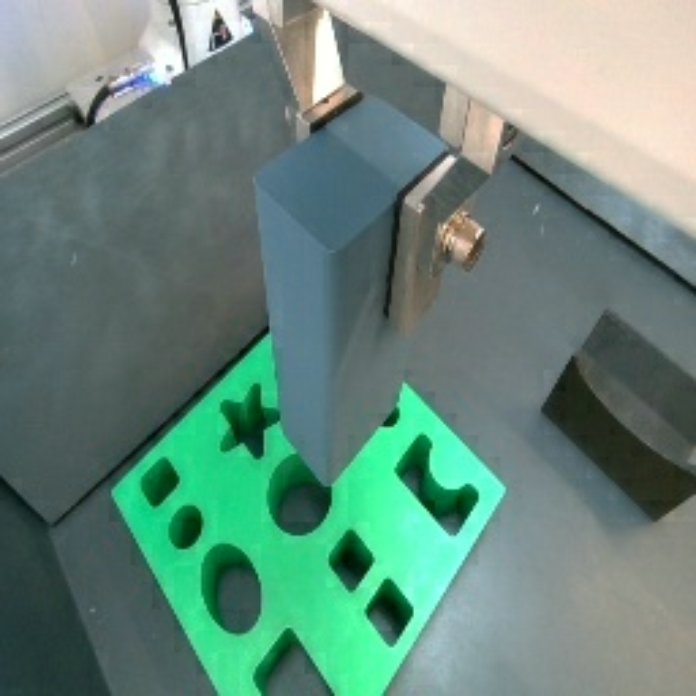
What distance is there between pixel (618, 197) and the green board seen at (191, 561) (centimeters)? Number only.
59.8

What distance is there between pixel (373, 197) and pixel (651, 449) (centimeters)? Number only.
34.7

What distance is there between pixel (422, 186) and pixel (395, 539) (centimeters)? Number only.
25.1

What distance is there between pixel (172, 615) and pixel (120, 281) (centimeters)? Number only.
30.3

Tell me which of pixel (618, 197) and the green board seen at (191, 561) sits nearer to the lens.
green board seen at (191, 561)

Estimate depth: pixel (120, 281). In centimeters, please. Number only.
50.6

What depth would a depth sensor at the camera report for pixel (172, 615) (centimeters)? Number only.
34.8

Is pixel (373, 197) nearer to the camera than pixel (395, 539), or the other way round?
pixel (373, 197)

